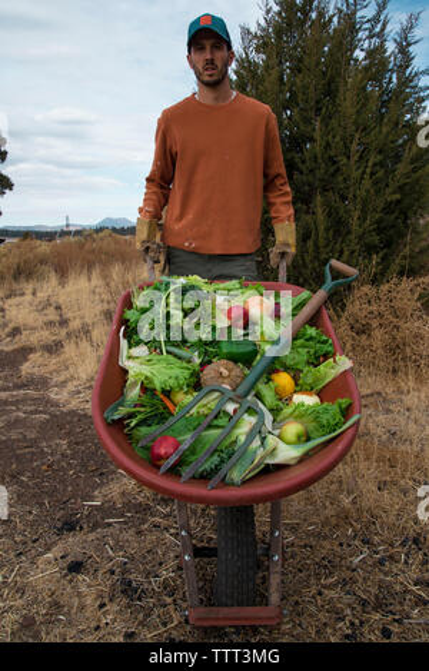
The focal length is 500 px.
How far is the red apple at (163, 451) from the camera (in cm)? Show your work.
Opposite edges: (175, 437), (151, 461)
Actual span: about 10.2 cm
Span in pixels = sqrt((175 - 151)^2 + (461 - 437)^2) = 34 px
Distance = focal length * actual span / span in pixels = 500 * 10.2 / 34 = 150.0 cm
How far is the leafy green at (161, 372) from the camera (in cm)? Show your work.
Opposite edges: (126, 369), (196, 375)
Actual span: about 25.3 cm
Span in pixels = sqrt((196 - 126)^2 + (375 - 369)^2) = 70 px
Distance = focal length * actual span / span in pixels = 500 * 25.3 / 70 = 180.7 cm
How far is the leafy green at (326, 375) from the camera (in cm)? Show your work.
Opposite edges: (298, 391), (345, 356)
Actual span: about 21.5 cm
Span in pixels = sqrt((345 - 298)^2 + (391 - 356)^2) = 59 px
Distance = focal length * actual span / span in pixels = 500 * 21.5 / 59 = 182.2 cm
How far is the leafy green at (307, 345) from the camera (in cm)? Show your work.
Opposite edges: (320, 330), (286, 370)
Actual span: about 20.8 cm
Span in pixels = sqrt((320 - 286)^2 + (370 - 330)^2) = 52 px
Distance = focal length * actual span / span in pixels = 500 * 20.8 / 52 = 200.0 cm
